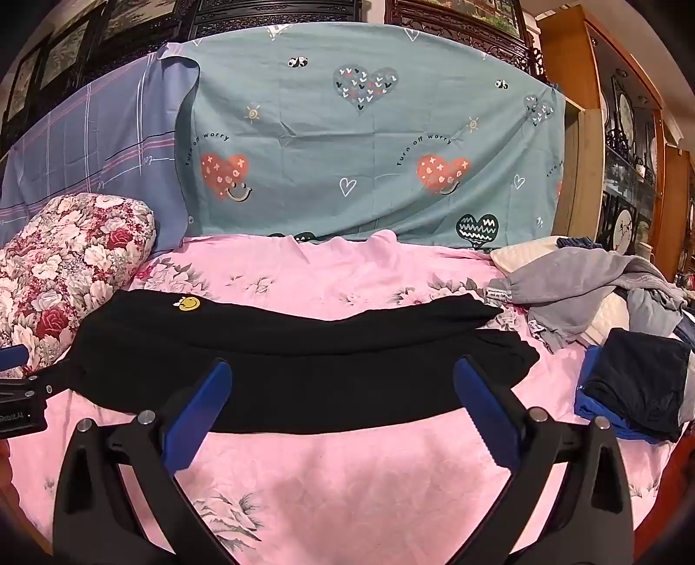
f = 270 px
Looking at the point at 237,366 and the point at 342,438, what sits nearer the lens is the point at 342,438.
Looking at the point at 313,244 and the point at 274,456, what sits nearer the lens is the point at 274,456.
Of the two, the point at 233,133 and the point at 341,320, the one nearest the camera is the point at 341,320.
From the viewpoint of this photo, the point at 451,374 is 34.3cm away.
